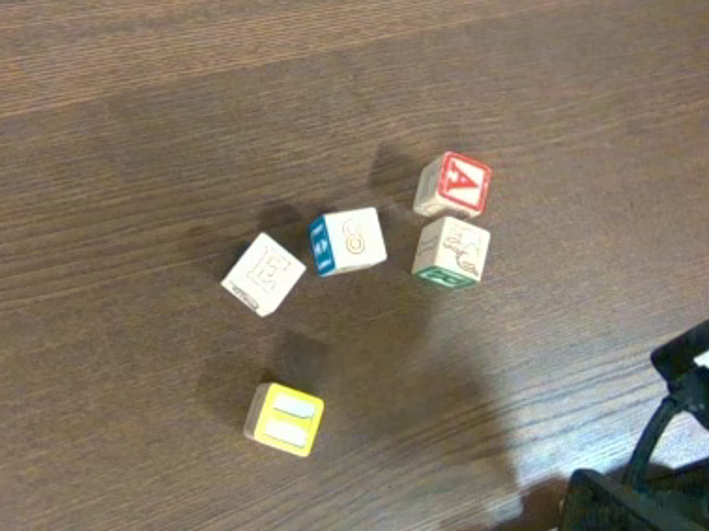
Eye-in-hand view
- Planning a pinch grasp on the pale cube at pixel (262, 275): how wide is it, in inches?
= 1.2
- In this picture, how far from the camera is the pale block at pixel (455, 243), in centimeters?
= 34.4
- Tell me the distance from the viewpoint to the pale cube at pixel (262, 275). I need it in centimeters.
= 31.6
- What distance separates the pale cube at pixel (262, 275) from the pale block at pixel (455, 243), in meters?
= 0.114
